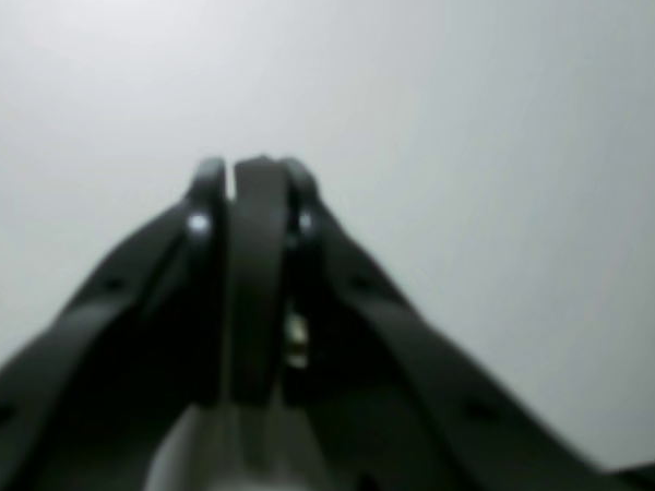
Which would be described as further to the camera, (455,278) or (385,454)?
(455,278)

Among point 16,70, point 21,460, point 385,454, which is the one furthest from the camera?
point 16,70

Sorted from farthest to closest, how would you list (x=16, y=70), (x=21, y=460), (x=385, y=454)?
(x=16, y=70), (x=385, y=454), (x=21, y=460)

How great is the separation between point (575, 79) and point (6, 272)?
142 mm

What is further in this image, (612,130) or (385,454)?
(612,130)

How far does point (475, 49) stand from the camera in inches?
5.89

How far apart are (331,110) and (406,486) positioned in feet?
0.31

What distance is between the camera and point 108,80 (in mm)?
134

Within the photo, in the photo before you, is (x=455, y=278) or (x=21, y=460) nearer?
(x=21, y=460)

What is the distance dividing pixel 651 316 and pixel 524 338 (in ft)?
0.10

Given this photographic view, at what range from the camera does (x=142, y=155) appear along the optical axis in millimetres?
134

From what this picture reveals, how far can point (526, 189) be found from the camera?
5.82 inches

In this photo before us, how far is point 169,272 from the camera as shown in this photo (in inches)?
3.44

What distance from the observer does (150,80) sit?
0.446 feet

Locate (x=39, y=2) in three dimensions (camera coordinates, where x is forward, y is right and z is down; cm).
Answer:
(13.3, -6.9, -5.9)

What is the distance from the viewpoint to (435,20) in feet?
0.49

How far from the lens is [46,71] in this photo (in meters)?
0.13

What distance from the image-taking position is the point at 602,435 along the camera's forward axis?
0.471 feet

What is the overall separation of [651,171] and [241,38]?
103 millimetres

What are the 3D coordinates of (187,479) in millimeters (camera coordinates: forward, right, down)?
(124, -30, 50)

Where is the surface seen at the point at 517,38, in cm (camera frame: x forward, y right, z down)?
(15.1, 4.6, -5.1)
